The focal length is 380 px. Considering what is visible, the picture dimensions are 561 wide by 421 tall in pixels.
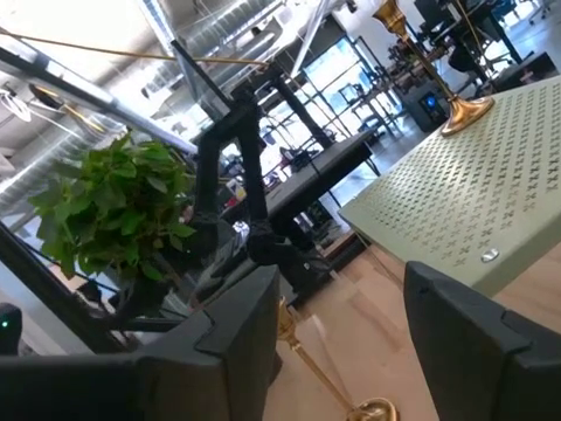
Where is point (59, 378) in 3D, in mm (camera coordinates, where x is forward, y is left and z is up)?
(36, 20, -15)

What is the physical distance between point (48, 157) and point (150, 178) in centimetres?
441.2

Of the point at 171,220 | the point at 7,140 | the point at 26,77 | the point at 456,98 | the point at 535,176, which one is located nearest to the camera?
the point at 535,176

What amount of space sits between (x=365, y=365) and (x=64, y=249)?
407 mm

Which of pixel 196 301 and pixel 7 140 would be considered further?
pixel 7 140

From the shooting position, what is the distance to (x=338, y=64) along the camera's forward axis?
4777 millimetres

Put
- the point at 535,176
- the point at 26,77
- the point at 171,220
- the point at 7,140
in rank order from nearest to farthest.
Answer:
the point at 535,176
the point at 171,220
the point at 26,77
the point at 7,140

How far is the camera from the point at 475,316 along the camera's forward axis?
0.07 m

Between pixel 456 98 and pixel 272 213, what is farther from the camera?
pixel 272 213

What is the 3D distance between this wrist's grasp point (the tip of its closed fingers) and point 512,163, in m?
0.21

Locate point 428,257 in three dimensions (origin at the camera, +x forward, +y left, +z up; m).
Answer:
(0.226, -0.091, -0.029)

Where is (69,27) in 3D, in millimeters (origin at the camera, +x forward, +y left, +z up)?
(3096, 1657, 1446)

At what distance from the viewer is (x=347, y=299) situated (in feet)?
2.02

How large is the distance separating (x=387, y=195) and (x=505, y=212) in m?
0.19

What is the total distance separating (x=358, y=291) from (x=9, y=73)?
2.48 m

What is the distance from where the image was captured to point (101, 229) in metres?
0.48

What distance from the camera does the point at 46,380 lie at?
36 millimetres

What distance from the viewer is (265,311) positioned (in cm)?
8.1

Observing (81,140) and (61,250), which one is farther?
(81,140)

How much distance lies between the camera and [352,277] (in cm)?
68.0

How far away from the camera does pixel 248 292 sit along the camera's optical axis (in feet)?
0.27

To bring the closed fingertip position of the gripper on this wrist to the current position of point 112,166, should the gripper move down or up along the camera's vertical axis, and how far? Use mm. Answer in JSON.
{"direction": "up", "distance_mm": 73}

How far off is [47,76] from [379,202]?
2683 millimetres

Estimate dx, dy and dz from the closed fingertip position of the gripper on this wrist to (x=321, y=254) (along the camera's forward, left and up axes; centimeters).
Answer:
(69.2, -7.1, -7.4)

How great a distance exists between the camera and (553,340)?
0.06 metres

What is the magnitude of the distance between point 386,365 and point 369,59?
4.98 meters

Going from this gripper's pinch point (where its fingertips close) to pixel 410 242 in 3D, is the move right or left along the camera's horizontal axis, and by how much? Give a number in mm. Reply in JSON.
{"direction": "right", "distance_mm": 74}
